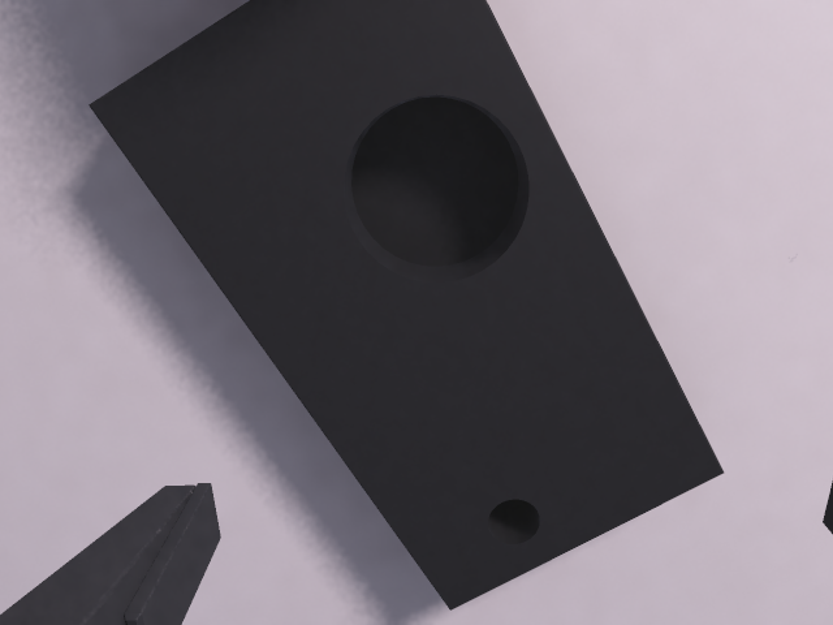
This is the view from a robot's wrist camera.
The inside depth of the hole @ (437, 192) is 15 mm.
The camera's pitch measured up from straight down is 17°.
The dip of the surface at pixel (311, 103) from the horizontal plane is 0°.
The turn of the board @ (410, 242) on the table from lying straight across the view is 59°.
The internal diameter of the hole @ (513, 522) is 12 mm.
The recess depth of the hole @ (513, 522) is 14 mm.
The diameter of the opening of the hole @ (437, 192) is 37 mm.
